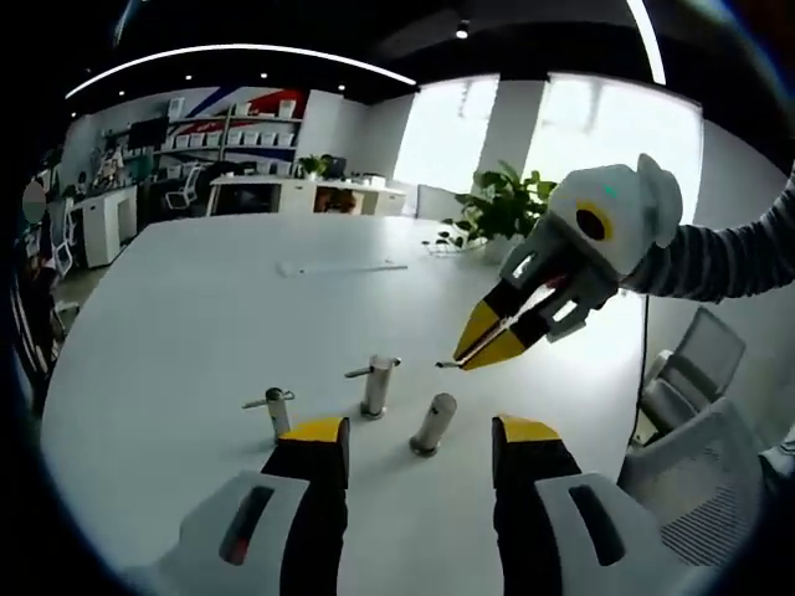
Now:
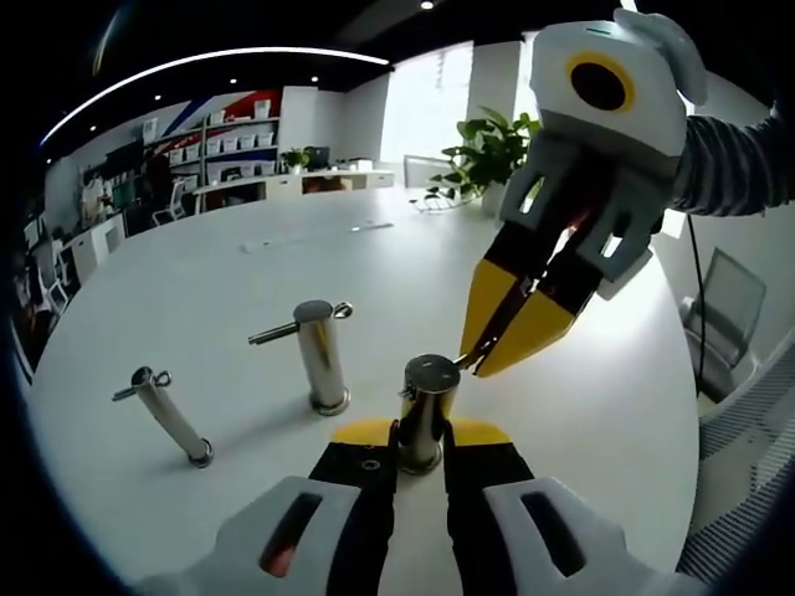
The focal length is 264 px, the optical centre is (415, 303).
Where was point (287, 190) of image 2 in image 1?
[301, 196]
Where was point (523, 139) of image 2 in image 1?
[530, 194]
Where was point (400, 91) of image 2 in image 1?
[423, 113]
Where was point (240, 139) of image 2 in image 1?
[261, 135]
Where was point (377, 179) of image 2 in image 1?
[387, 198]
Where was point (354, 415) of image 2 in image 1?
[388, 420]
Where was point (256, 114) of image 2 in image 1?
[280, 113]
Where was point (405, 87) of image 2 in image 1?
[428, 110]
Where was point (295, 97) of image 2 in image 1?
[320, 102]
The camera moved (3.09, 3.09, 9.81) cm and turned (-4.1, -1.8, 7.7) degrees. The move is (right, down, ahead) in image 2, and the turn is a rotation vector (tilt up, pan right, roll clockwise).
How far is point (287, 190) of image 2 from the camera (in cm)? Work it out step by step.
In image 1: (301, 196)
Lens distortion: too large to triangulate
Estimated depth ≈ 237.2 cm
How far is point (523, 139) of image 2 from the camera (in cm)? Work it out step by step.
In image 1: (530, 194)
Lens distortion: too large to triangulate
Estimated depth ≈ 64.1 cm
